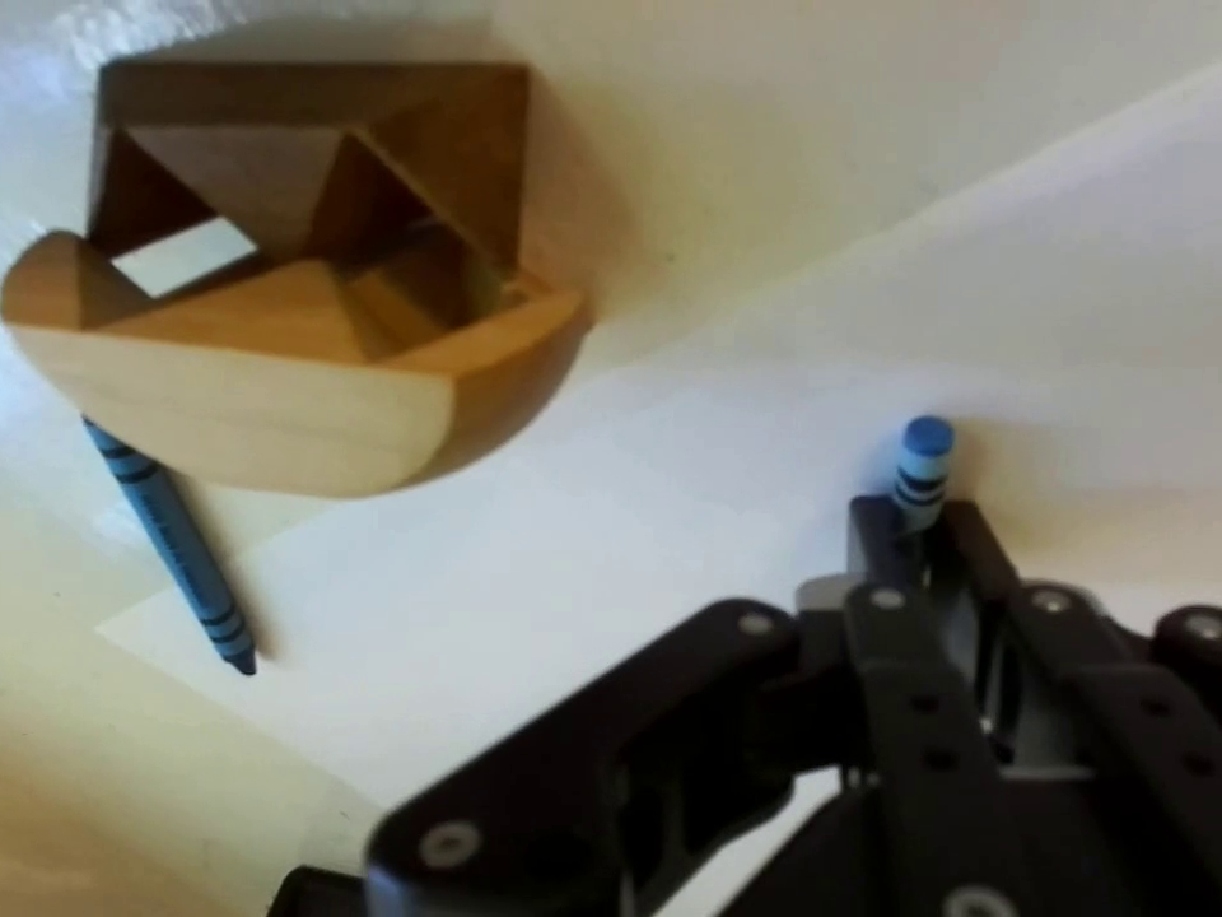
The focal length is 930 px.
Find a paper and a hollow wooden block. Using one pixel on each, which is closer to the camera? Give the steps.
Paper: at (1220, 317), depth ≈ 13.5 cm
Hollow wooden block: at (237, 408), depth ≈ 11.4 cm
Depths: 11.4 < 13.5
Closer: hollow wooden block
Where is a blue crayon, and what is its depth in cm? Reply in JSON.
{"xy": [924, 465], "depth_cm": 15.3}
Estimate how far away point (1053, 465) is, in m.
0.158
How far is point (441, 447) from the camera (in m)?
0.113
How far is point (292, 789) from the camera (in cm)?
28.4
